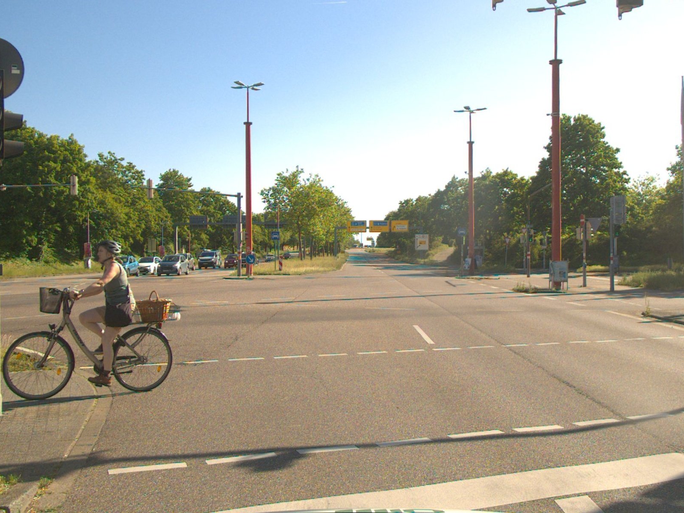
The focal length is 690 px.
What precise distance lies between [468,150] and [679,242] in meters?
27.0

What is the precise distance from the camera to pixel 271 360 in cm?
1036

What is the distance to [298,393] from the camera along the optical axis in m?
7.99

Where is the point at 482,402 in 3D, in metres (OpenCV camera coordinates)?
(1.50, 1.49, 7.34)

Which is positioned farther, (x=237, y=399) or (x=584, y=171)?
(x=584, y=171)

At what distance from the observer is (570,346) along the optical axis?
12.0 metres

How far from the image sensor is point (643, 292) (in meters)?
28.0

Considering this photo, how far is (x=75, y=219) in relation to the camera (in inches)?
2891

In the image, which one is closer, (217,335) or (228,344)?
(228,344)

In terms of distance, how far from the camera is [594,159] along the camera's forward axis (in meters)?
62.7

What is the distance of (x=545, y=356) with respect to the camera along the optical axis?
1084 centimetres

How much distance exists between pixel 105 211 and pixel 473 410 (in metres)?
75.3

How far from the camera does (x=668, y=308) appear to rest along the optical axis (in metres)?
20.0

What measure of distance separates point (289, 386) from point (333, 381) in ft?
2.34

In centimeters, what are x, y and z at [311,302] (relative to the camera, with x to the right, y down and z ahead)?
(-99, 140, 2199)

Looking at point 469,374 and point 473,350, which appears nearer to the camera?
point 469,374

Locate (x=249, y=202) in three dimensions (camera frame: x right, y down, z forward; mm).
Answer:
(-6381, -3572, 47952)

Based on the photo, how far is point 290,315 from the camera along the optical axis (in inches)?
698

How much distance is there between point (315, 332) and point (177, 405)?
6.68m

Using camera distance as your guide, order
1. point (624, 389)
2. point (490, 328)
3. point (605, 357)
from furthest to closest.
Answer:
1. point (490, 328)
2. point (605, 357)
3. point (624, 389)

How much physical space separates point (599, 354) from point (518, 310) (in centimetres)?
847

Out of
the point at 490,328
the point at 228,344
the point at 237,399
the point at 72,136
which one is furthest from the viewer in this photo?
the point at 72,136

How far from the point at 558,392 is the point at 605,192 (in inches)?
2318
